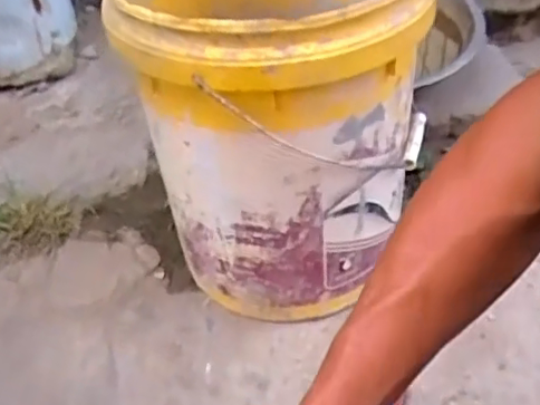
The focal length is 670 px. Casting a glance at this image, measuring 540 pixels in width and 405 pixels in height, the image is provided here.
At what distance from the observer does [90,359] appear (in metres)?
0.747

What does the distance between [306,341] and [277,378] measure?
0.063 meters

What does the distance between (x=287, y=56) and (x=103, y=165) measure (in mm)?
520

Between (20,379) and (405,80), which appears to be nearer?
(405,80)

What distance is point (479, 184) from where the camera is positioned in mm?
380

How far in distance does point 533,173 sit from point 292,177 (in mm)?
270

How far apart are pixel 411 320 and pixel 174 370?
0.394 m

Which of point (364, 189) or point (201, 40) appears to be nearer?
point (201, 40)

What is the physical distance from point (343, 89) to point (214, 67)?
0.107 metres

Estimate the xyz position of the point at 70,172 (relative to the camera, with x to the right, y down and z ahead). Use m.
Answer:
(-0.281, -0.043, 0.944)

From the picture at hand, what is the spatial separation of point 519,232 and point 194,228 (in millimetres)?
394

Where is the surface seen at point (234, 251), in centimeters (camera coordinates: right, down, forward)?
(-3.6, 5.1, 69.4)

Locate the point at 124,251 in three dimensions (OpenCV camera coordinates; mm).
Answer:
(-182, 61, 838)

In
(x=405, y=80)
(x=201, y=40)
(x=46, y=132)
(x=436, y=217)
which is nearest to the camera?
(x=436, y=217)

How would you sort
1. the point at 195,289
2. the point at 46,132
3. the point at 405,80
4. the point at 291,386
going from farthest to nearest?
the point at 46,132
the point at 195,289
the point at 291,386
the point at 405,80

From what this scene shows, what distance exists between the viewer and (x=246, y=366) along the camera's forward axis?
71.5cm

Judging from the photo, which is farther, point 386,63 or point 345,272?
point 345,272

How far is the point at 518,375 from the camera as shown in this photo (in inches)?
27.36

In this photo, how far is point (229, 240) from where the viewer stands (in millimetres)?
687

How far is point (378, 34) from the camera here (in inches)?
20.71

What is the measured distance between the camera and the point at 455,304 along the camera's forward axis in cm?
40.1

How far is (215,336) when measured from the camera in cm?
74.8

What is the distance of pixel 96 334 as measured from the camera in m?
0.769
